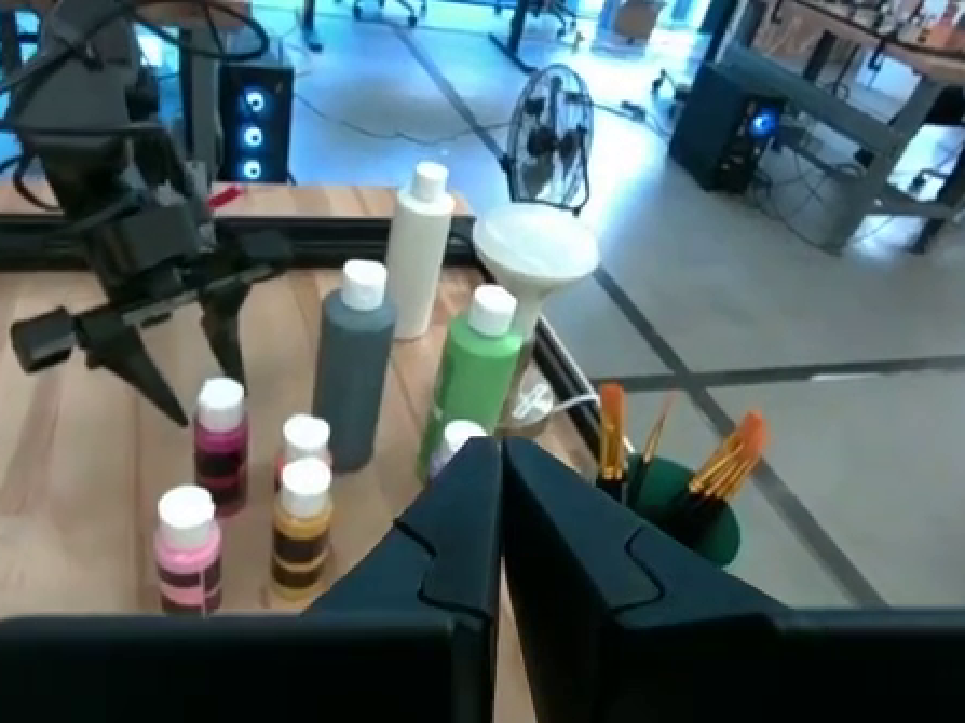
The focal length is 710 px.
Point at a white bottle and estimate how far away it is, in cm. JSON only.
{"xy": [419, 229], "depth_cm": 58.8}
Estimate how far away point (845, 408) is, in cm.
217.2
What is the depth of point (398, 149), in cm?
303.8
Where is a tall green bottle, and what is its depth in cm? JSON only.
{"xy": [482, 348], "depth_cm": 44.4}
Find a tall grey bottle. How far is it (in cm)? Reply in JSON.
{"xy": [357, 307], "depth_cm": 44.4}
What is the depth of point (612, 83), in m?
4.47
